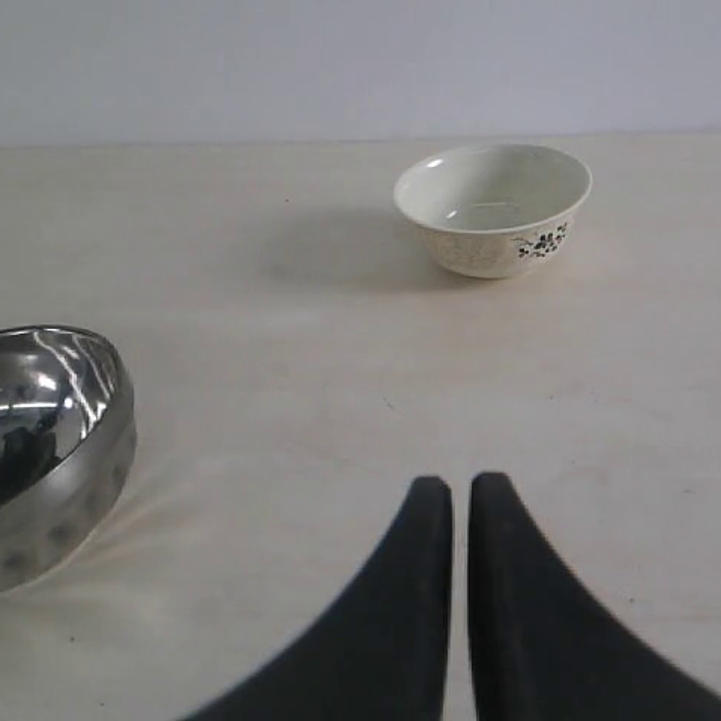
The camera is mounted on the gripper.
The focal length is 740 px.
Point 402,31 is 96 mm above the tabletop.
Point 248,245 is 0 mm above the tabletop.
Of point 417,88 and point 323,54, point 323,54 is higher.
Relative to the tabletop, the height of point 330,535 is 0 mm.
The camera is 264 mm above the tabletop.
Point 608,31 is 87 mm above the tabletop.
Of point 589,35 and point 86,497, point 86,497 is lower.
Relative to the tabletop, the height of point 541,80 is 50 mm.
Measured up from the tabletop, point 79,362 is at 53 mm.
